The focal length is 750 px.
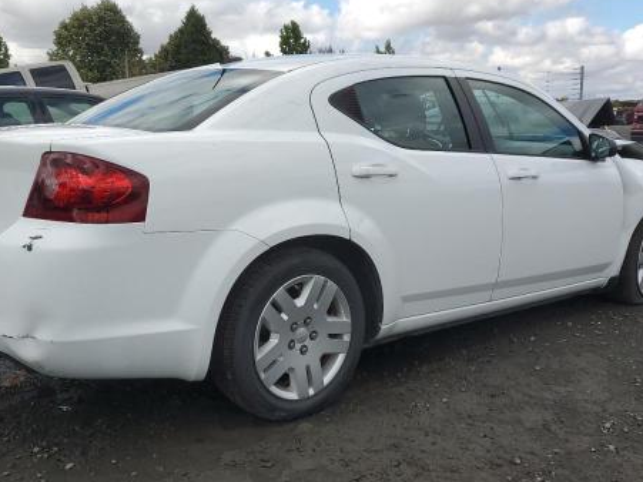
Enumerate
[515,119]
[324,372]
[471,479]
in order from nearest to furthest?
[471,479] < [324,372] < [515,119]

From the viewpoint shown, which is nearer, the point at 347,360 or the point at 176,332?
the point at 176,332

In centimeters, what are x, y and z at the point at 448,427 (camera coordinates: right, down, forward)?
(51, 75, 307)

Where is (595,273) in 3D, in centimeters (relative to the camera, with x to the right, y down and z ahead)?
(158, 18, 436)

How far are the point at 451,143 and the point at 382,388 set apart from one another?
3.93ft

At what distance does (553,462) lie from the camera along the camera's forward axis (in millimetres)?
2767

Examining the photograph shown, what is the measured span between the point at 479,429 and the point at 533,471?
37 centimetres

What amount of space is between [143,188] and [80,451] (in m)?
1.06

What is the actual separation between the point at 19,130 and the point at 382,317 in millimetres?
1741

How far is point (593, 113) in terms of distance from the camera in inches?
586

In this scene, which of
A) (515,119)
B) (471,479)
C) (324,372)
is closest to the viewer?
(471,479)

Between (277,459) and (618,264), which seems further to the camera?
(618,264)

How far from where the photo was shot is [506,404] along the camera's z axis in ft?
10.8

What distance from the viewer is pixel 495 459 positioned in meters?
2.79

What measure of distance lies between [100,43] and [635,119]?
5503 centimetres

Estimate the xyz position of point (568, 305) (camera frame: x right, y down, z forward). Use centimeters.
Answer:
(158, 42, 484)

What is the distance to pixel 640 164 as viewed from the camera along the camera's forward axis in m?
4.68

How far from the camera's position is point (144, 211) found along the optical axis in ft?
8.43

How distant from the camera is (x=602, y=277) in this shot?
444cm

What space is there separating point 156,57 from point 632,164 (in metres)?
66.5

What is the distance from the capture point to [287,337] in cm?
299

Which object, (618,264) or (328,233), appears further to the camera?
(618,264)

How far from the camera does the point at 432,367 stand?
3748mm
